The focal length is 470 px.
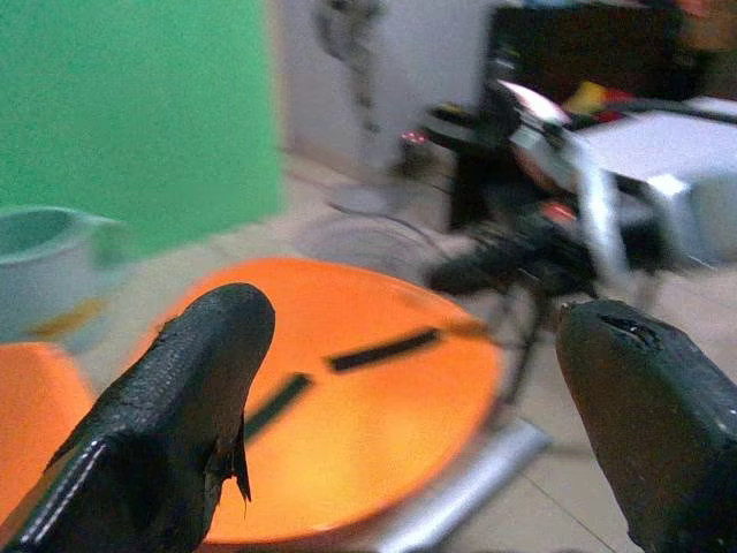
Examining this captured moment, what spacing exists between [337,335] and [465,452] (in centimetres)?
11.8

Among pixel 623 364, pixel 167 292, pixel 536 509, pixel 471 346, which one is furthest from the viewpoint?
pixel 536 509

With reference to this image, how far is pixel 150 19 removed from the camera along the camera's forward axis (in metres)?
0.357

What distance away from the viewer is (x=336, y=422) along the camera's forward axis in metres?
0.275

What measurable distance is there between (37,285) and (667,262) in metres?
0.366

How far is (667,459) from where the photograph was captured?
0.223 ft

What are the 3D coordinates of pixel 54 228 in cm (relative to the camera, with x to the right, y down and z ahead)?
(-22.8, -3.7, 33.4)

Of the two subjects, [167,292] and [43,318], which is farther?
[167,292]

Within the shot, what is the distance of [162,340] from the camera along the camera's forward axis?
0.238ft

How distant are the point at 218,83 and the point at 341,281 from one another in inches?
8.21

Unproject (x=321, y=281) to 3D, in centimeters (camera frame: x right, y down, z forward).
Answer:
(-4.1, 0.2, 37.3)

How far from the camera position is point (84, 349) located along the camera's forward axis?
0.327 meters

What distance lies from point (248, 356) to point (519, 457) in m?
0.224

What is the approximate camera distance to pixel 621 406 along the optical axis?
7.9 cm

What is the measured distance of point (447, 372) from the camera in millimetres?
301

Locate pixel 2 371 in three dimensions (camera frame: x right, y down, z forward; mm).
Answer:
(-177, 43, 223)

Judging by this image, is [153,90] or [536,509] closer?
[153,90]

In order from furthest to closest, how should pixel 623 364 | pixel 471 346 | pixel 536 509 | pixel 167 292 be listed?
pixel 536 509
pixel 167 292
pixel 471 346
pixel 623 364

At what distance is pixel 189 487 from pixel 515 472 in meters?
0.232

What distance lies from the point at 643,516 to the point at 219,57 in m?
0.435

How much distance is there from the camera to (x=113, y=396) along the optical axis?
63mm

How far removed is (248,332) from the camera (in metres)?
0.086

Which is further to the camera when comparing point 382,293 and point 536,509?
point 536,509
